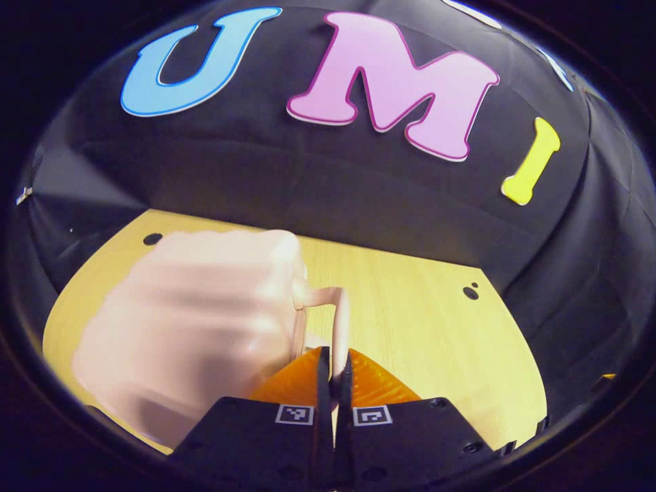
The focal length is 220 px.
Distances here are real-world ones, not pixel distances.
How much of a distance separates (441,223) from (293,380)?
0.533m

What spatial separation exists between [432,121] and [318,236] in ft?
1.313

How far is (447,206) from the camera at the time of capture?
0.462m

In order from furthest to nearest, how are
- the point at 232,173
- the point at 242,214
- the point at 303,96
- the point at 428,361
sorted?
the point at 242,214 → the point at 232,173 → the point at 428,361 → the point at 303,96

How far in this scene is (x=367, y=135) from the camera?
0.344 meters

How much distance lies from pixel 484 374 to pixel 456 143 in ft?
1.819

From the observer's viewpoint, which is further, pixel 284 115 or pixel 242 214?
pixel 242 214

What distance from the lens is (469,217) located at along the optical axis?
0.483m

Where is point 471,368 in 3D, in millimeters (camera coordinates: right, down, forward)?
(297, 290, 314)

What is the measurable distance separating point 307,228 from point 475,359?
0.530 metres

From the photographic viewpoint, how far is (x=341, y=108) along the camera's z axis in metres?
0.301

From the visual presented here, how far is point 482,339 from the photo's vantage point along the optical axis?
0.380 metres

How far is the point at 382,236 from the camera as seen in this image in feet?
1.777

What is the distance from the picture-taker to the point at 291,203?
0.469 m

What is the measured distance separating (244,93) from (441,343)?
0.661m

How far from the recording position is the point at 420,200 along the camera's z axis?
453mm

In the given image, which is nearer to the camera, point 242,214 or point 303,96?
point 303,96

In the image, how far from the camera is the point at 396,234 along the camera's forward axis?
537mm

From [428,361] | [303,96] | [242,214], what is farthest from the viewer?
[242,214]

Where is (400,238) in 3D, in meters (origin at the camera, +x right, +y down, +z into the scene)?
(0.190, -0.022, 0.548)

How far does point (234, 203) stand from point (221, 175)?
91 mm

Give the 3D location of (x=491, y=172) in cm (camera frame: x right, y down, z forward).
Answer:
(38.5, -20.1, 38.4)

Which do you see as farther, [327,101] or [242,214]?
[242,214]
